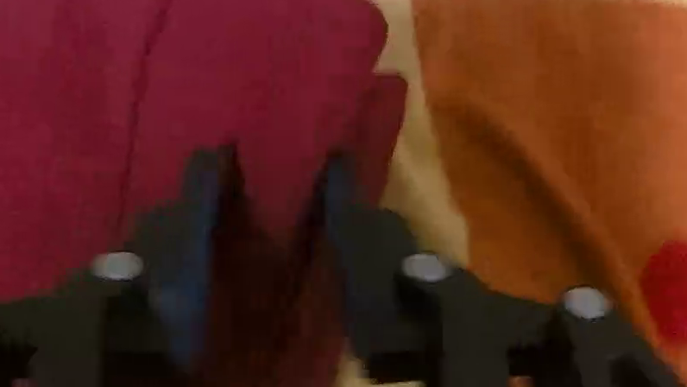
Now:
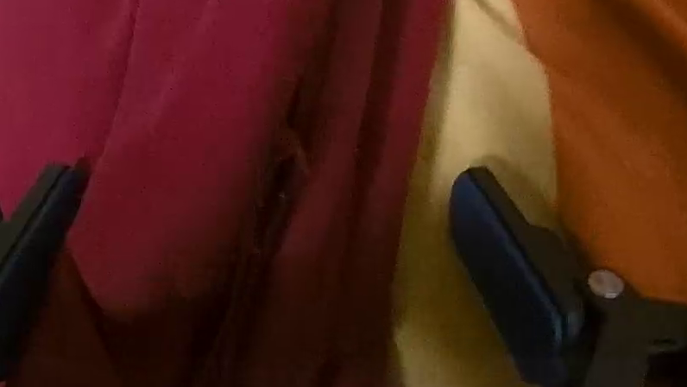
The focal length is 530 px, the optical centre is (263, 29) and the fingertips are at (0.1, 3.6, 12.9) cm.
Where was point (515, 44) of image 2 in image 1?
[440, 196]
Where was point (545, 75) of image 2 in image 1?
[466, 231]
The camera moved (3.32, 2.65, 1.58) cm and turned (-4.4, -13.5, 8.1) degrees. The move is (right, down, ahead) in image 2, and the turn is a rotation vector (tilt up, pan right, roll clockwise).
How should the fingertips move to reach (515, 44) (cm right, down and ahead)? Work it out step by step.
Same point in image 1: (440, 196)
Lens distortion: noticeable, but triangulation still works here
With the camera's turn undone = (440, 196) rotated by (4.4, 13.5, -8.1) degrees = (610, 131)
Disparity in x = 610 − 515 = 95 px
Pixels from centre = 610 − 263 = 347 px
Depth = (focal length × move right − pixels from centre × move ahead) ÷ disparity = (530 × 3.32 − 347 × 1.58) ÷ 95 = (1759.6 − 548.26) ÷ 95 = 1211.34 ÷ 95 = 12.8 cm
Right of the camera ≈ 6.7 cm
Down from the camera ≈ 0.4 cm
From the fingertips = (right, down, depth) − fingertips = (6.7, 0.4, 12.8) − (0.1, 3.6, 12.9) = (6.6, -3.2, -0.1) cm
Between the fingers? no
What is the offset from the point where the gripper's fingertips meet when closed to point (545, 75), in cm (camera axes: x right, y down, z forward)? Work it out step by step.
Same point in image 1: (466, 231)
Lens distortion: noticeable, but triangulation still works here
With the camera's turn undone = (466, 231) rotated by (4.4, 13.5, -8.1) degrees = (647, 167)
Disparity in x = 647 − 545 = 102 px
Pixels from centre = 647 − 263 = 384 px
Depth = (focal length × move right − pixels from centre × move ahead) ÷ disparity = (530 × 3.32 − 384 × 1.58) ÷ 102 = (1759.6 − 606.72) ÷ 102 = 1152.88 ÷ 102 = 11.3 cm
Right of the camera ≈ 6.7 cm
Down from the camera ≈ 1.1 cm
From the fingertips = (right, down, depth) − fingertips = (6.7, 1.1, 11.3) − (0.1, 3.6, 12.9) = (6.6, -2.5, -1.6) cm
Between the fingers? no
